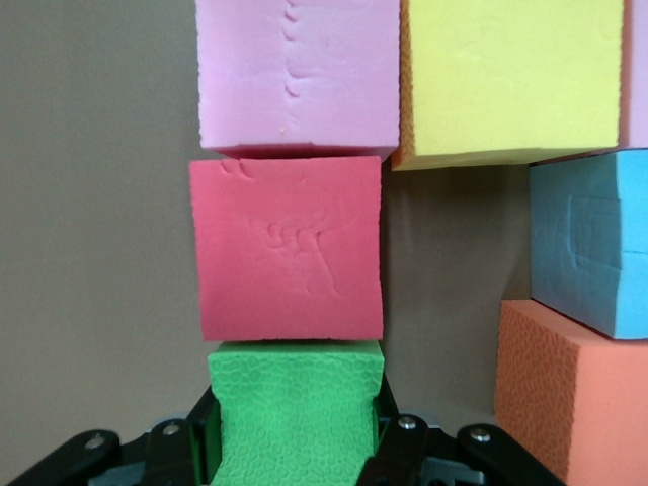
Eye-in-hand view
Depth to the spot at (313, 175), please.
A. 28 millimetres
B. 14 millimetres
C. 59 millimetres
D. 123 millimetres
D.

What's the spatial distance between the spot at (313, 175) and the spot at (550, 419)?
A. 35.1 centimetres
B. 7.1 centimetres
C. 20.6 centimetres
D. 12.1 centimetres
D.

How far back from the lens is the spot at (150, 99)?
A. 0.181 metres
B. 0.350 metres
A.

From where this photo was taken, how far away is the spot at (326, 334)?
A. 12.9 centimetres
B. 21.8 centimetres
A.

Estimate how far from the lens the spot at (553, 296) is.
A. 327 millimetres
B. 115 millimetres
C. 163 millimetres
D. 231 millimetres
C.

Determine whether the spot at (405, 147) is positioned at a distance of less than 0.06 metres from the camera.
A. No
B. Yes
A.

